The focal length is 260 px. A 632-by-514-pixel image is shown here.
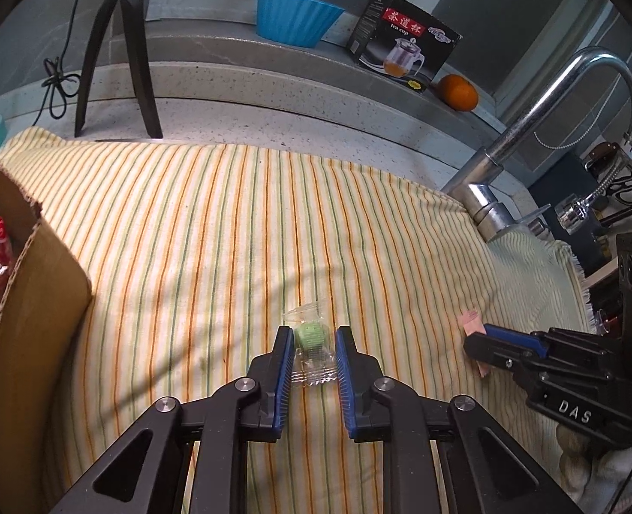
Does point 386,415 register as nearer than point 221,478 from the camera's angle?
No

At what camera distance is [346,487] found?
0.314 feet

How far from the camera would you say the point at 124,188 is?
13.5cm

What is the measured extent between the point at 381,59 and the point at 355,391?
1.184 ft

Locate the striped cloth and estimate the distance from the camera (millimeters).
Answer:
(217, 221), 148 millimeters

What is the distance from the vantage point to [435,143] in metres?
0.366

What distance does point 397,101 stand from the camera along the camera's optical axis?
1.011 feet

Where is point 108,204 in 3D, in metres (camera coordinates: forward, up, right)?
(0.125, 0.035, -0.130)

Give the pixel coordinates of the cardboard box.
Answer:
(28,306)

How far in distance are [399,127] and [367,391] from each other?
36.7 centimetres

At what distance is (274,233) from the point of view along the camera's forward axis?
15.6 cm

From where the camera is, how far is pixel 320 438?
0.107m

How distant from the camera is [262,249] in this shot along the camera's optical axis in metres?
0.148

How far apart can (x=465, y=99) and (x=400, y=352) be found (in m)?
0.406

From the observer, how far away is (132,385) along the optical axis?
0.087m

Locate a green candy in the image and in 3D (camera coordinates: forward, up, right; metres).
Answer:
[310, 335], at (0.124, -0.038, -0.003)

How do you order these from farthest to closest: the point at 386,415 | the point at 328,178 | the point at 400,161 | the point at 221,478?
the point at 400,161, the point at 328,178, the point at 386,415, the point at 221,478

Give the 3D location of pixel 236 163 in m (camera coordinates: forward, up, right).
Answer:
(0.181, 0.070, -0.059)

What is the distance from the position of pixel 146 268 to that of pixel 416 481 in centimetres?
14.2

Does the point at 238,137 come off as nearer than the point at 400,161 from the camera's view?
Yes
